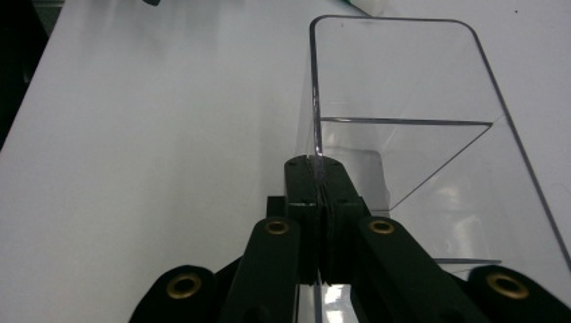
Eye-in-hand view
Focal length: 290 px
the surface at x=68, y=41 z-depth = 0.233 metres.
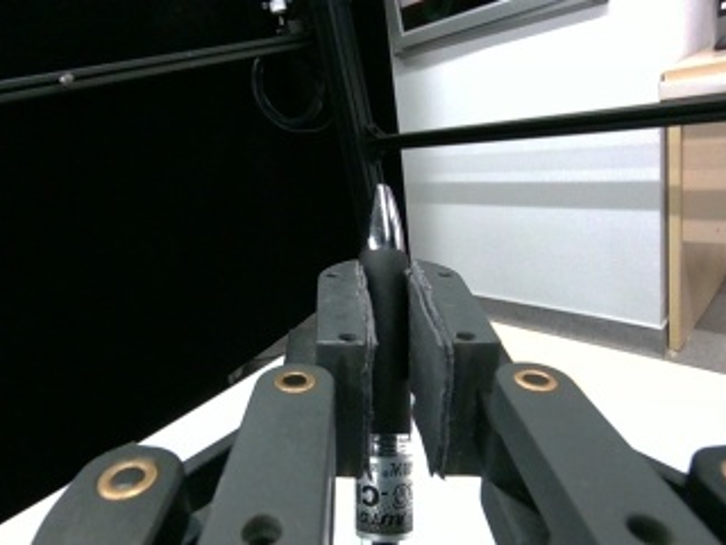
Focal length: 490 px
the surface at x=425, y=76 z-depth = 1.454 metres.
